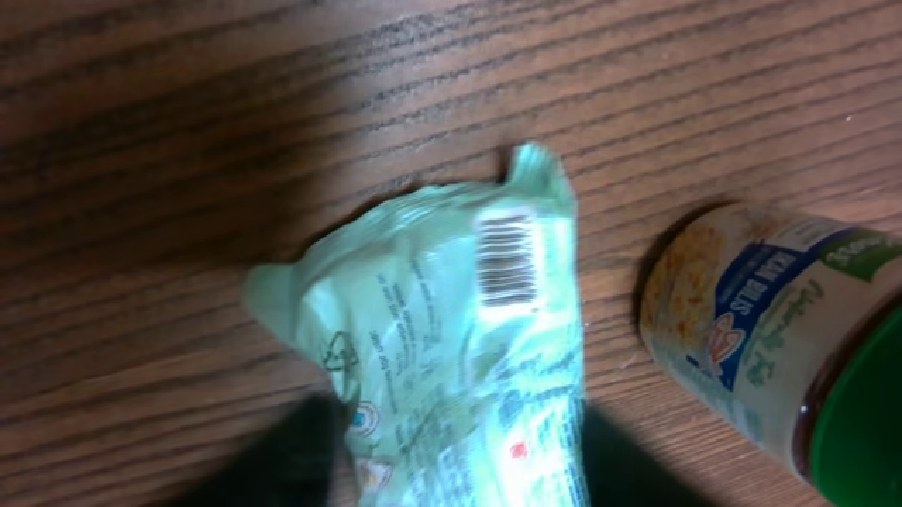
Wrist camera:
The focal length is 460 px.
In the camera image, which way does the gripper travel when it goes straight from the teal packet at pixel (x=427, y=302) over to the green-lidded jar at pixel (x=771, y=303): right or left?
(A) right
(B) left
A
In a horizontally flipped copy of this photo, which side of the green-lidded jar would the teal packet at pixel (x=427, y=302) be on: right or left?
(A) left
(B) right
B
